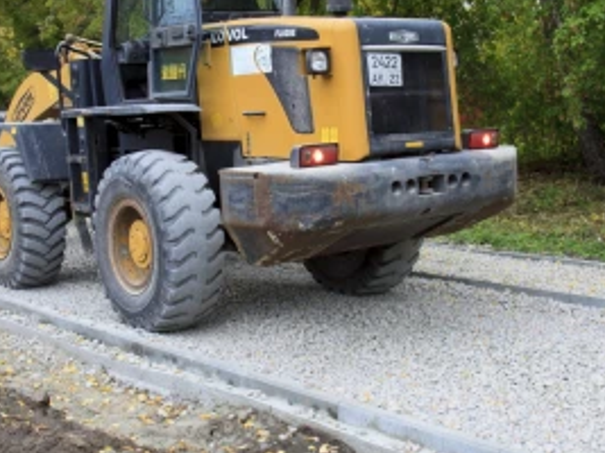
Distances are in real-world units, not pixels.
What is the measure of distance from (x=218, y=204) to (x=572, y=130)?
1178cm

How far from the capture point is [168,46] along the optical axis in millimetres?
8305

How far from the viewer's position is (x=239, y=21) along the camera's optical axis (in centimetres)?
787

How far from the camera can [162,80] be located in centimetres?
847

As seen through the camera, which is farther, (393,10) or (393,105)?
(393,10)

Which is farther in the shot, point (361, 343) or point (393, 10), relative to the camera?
point (393, 10)

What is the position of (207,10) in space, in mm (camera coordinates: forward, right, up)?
(8088, -724, 1645)

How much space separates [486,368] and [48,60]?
5.31 metres

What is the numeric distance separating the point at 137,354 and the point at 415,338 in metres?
1.97

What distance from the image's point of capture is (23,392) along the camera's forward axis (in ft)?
21.9

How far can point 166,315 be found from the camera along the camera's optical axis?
25.5ft

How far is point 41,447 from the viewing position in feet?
16.5

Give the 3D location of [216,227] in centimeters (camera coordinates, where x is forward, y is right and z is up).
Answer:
(761, -61, -1)

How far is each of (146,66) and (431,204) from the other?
297cm

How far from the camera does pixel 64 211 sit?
388 inches

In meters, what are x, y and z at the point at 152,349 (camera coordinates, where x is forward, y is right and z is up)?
(7.32, -1.02, -0.84)

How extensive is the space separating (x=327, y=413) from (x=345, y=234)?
1.46 metres

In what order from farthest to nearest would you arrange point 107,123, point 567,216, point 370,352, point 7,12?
point 7,12
point 567,216
point 107,123
point 370,352

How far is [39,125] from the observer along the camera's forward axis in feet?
31.8

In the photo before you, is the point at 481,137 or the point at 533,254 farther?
the point at 533,254

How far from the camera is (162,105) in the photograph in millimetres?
8223

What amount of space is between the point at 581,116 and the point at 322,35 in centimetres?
866

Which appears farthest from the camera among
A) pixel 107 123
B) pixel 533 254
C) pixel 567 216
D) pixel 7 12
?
pixel 7 12
